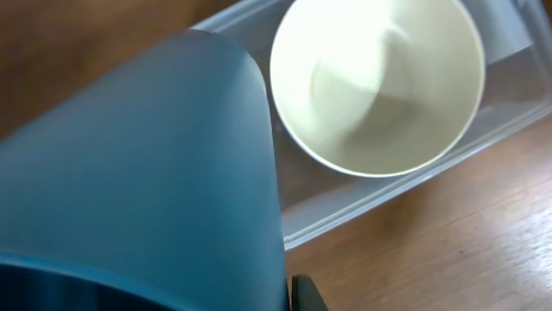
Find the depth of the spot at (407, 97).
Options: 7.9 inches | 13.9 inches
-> 13.9 inches
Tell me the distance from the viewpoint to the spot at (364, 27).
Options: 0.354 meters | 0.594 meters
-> 0.354 meters
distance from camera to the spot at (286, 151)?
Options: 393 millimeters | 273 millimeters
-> 393 millimeters
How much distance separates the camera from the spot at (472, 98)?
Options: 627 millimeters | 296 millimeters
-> 296 millimeters
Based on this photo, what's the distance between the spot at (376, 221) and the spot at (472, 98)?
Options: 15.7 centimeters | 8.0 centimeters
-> 15.7 centimeters
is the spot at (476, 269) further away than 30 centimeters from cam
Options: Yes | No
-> Yes
